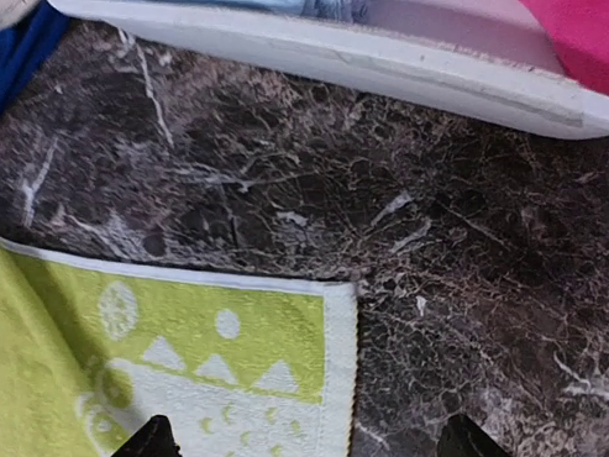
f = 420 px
1. Between the point at [329, 104] and the point at [526, 262], what's closest to the camera?
the point at [526, 262]
2. From the camera, how far is the point at [523, 57]?
7.3 in
3. Measure how far the point at [526, 262] and the point at [329, 104] are from each other.
5.0 in
4. Tell me the distance between the point at [528, 58] and the point at [82, 335].
11.7 in
5. Is the point at [451, 108] nearer than 20 in to the camera or not?
yes
6. Camera-to-point at [528, 58] range?
7.3 in
7. Give me the depth of the point at [82, 335].
9.1 in
